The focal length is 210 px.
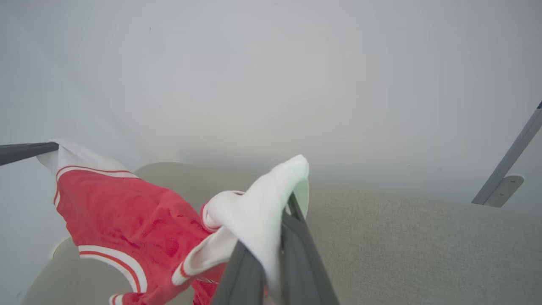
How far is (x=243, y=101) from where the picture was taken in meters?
0.528

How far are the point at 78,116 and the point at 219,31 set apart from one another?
0.780 m

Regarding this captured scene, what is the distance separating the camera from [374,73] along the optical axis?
1.283 feet

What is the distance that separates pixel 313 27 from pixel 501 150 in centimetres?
46.3

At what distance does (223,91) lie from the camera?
0.524 meters

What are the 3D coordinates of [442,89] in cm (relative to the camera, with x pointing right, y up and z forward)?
(31.6, 11.5, 37.4)

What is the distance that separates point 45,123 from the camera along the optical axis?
767 mm

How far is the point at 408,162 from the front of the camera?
0.504 m

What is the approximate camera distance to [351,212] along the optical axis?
0.406m

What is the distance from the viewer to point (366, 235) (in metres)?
0.364

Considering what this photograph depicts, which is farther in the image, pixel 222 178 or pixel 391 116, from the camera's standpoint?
pixel 222 178

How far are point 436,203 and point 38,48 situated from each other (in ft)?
3.781

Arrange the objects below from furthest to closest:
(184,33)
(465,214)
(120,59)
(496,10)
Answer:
(120,59)
(184,33)
(465,214)
(496,10)

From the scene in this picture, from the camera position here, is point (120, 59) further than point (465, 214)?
Yes

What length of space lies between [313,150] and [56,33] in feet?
2.608

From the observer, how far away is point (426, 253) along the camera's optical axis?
32.4 centimetres

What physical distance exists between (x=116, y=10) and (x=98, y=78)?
269mm

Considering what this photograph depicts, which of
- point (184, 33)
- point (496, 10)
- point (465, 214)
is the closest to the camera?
point (496, 10)

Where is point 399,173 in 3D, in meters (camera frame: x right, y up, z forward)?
(0.334, -0.054, 0.535)

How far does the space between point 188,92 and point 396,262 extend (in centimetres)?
58.5

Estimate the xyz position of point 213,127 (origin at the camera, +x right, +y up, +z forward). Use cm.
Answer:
(-16.9, 7.4, 62.8)

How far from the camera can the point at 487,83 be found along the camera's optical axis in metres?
0.344

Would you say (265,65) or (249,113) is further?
(249,113)
